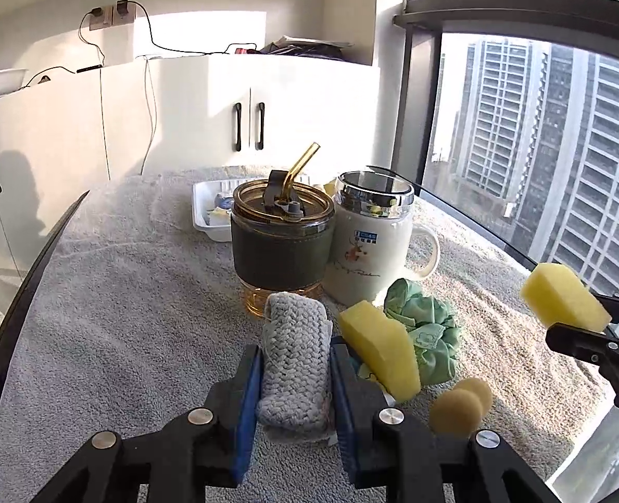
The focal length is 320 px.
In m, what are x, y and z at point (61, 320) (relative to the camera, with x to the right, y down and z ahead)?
(-0.251, 0.066, 0.250)

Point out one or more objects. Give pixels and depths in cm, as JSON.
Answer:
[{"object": "grey knitted cloth", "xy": [296, 363], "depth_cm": 10.3}, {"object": "green scrunchie", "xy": [426, 337], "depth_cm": 22.5}, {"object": "white mug", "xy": [371, 242], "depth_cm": 28.5}, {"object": "straw", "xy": [303, 161], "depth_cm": 26.0}]

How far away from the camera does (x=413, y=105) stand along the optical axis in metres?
0.867

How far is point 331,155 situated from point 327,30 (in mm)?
587

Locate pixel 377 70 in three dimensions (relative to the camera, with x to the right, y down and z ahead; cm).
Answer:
(20.9, -54.5, 84.3)

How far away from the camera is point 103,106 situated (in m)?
0.615

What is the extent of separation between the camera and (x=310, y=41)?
2.740ft

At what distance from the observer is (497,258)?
447 mm

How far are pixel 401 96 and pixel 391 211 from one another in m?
0.766

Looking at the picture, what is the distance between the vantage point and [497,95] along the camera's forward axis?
0.696m

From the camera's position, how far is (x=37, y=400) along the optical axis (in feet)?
0.559

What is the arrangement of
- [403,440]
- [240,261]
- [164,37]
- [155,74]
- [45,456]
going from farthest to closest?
[164,37]
[155,74]
[240,261]
[45,456]
[403,440]

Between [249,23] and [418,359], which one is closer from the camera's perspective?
[418,359]

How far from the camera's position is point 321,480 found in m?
0.164

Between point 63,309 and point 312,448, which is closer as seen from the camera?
point 312,448

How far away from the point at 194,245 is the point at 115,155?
50.6cm

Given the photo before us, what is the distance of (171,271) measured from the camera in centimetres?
34.6

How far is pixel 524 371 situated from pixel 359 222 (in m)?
0.223
